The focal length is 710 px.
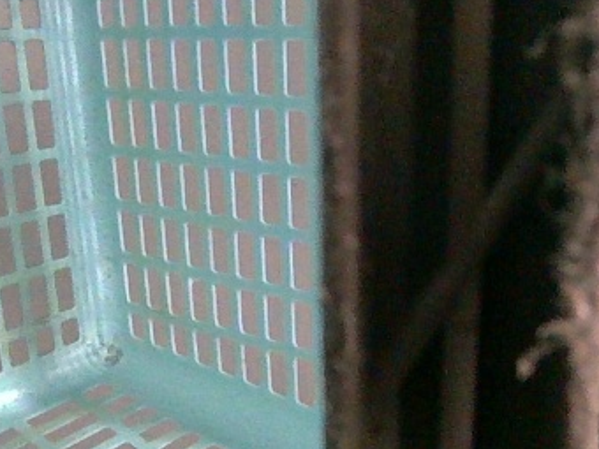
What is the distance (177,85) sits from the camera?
31.0 cm

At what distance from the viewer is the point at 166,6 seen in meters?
0.300

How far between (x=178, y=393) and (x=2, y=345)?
8.5 centimetres

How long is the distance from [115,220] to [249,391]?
0.357ft

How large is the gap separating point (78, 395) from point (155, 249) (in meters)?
0.086

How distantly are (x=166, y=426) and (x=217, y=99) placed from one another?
156 millimetres

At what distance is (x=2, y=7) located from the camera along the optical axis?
31.3 cm

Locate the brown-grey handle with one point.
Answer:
(476, 215)

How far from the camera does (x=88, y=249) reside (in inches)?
14.32

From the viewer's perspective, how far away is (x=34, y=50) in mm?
327

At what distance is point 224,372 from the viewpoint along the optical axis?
1.090ft

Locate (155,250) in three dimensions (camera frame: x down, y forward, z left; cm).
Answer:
(1.3, 34.5, 6.9)

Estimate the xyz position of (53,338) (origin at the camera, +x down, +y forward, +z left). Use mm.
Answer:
(57, 361, 122)

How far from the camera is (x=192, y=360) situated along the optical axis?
1.131 ft

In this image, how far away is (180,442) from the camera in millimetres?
327
